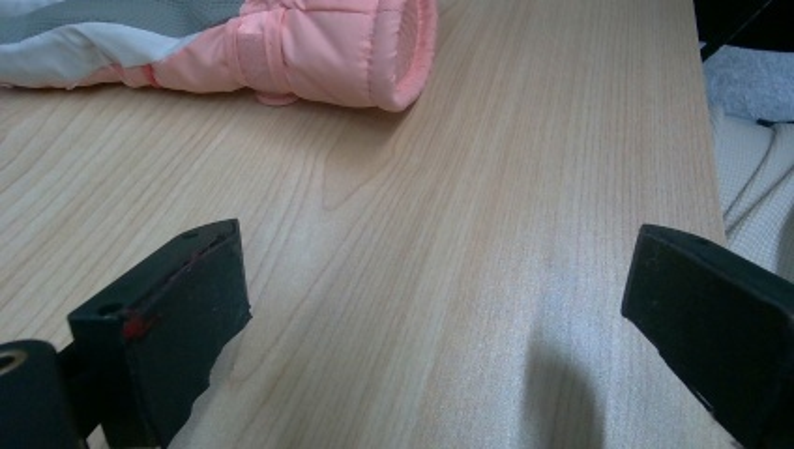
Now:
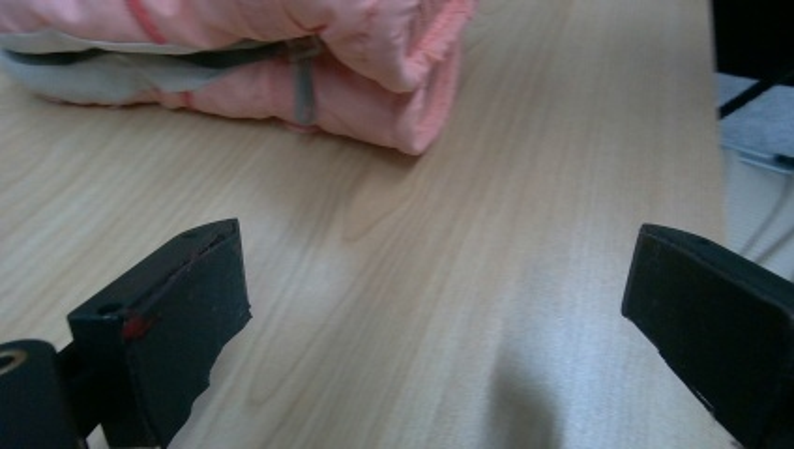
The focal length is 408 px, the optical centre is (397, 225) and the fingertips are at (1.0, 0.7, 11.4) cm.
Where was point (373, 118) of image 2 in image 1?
[351, 77]
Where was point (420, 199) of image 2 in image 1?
[401, 163]
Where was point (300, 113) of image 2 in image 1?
[272, 79]
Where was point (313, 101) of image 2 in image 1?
[285, 63]
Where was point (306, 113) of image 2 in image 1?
[278, 78]
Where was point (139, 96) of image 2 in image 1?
[98, 74]
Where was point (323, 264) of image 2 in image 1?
[301, 235]
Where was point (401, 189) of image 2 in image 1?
[381, 154]
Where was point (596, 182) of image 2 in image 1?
[583, 134]
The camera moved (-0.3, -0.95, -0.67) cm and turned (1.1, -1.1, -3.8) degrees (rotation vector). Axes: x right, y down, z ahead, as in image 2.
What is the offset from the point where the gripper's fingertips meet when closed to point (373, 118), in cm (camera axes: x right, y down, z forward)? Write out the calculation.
Same point in image 1: (351, 77)
Lens distortion: small
Without the rotation = (351, 77) rotated by (-1.1, 1.1, 3.8) degrees = (369, 84)
Shift in y = 84 - 118 = -34 px
Pixels from centre = 84 - 225 = -141 px
Depth = (focal length * move down - pixels from centre * move ahead) / shift = (408 * (-0.95) - (-141) * (-0.67)) / (-34) = (-387.6 - 94.47) / (-34) = -482.07 / (-34) = 14.2 cm
Right of the camera = (x - centre x) * depth / focal length = (373 - 397) * 14.2 / 408 = -0.8 cm
Down from the camera = (y - centre y) * depth / focal length = (118 - 225) * 14.2 / 408 = -3.7 cm
From the fingertips = (right, down, depth) - fingertips = (-0.8, -3.7, 14.2) - (1.0, 0.7, 11.4) = (-1.8, -4.4, 2.8) cm
Would the fingertips close on that exact spot? no
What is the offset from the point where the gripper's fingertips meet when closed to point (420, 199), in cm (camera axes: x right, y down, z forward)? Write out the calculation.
Same point in image 1: (401, 163)
Lens distortion: small
Without the rotation = (401, 163) rotated by (-1.1, 1.1, 3.8) degrees = (413, 172)
Shift in y = 172 - 199 = -27 px
Pixels from centre = 172 - 225 = -53 px
Depth = (focal length * move down - pixels from centre * move ahead) / shift = (408 * (-0.95) - (-53) * (-0.67)) / (-27) = (-387.6 - 35.51) / (-27) = -423.11 / (-27) = 15.7 cm
Right of the camera = (x - centre x) * depth / focal length = (420 - 397) * 15.7 / 408 = 0.9 cm
Down from the camera = (y - centre y) * depth / focal length = (199 - 225) * 15.7 / 408 = -1.0 cm
From the fingertips = (right, down, depth) - fingertips = (0.9, -1.0, 15.7) - (1.0, 0.7, 11.4) = (-0.1, -1.7, 4.3) cm
Would the fingertips close on that exact spot? no
